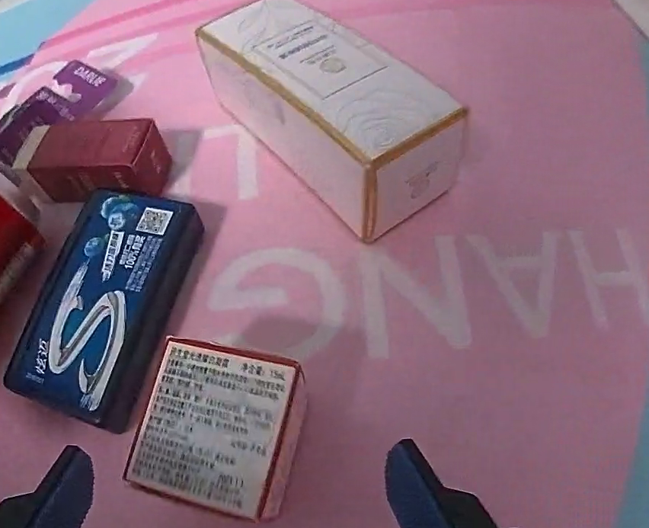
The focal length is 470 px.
Out of the surface at (100, 243) and the surface at (70, 487), closest to the camera is the surface at (70, 487).
The surface at (242, 231) appears at a camera distance of 18.4 cm.
The distance from the surface at (547, 388) to the surface at (158, 391) is 13.2 cm.
Depth comparison of the surface at (564, 24) and the surface at (158, 391): the farther is the surface at (564, 24).
The surface at (547, 388) has a depth from the camera of 15.2 cm.
